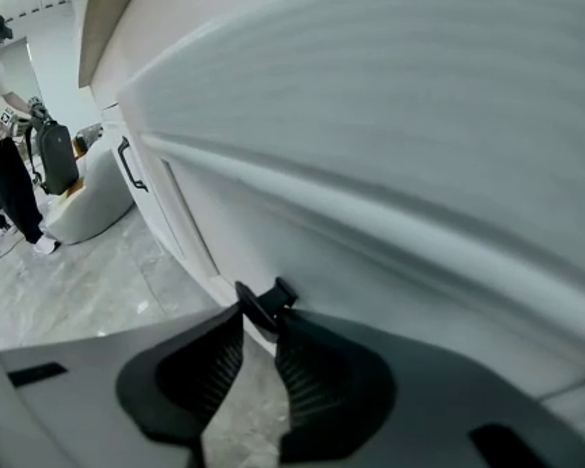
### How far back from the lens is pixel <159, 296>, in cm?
71.9 cm

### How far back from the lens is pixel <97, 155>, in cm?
84.7 cm

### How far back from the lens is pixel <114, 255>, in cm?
87.5 cm

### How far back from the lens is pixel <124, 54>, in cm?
13.1 cm

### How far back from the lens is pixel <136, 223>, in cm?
107.9 cm

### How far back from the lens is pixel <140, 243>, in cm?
94.4 cm

